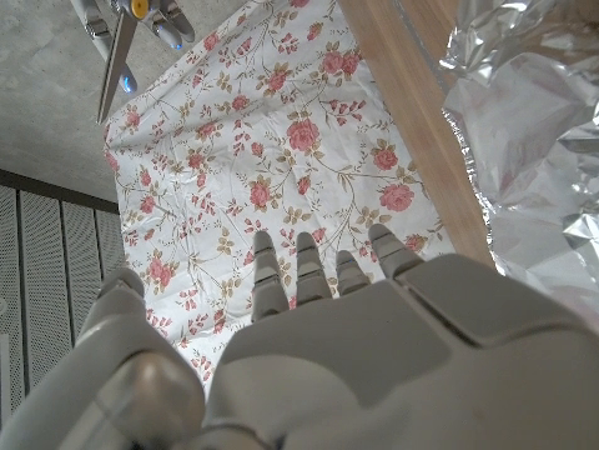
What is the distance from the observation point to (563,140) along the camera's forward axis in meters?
0.210

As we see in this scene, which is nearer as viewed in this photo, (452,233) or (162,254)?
(452,233)

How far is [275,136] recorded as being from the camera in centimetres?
75.8

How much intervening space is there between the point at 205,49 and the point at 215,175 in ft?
1.430

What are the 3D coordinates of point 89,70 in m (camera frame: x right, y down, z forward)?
(-0.772, -0.519, 0.940)

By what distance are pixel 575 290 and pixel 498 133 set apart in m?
0.140

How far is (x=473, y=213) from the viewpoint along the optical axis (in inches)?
17.10

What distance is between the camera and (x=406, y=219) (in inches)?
24.48

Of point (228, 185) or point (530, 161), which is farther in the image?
point (228, 185)

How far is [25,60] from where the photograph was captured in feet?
2.712

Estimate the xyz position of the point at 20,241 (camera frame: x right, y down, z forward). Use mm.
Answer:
(-1270, 70, 1112)

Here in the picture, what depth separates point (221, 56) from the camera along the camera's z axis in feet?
2.845

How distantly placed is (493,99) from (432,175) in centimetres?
28.0

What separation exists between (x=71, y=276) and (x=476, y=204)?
1.666 m

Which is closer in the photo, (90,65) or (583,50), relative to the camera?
(583,50)

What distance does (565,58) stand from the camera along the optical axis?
14.4 cm

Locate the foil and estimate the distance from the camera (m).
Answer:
[553, 151], 0.221 m

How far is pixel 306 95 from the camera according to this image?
0.752m
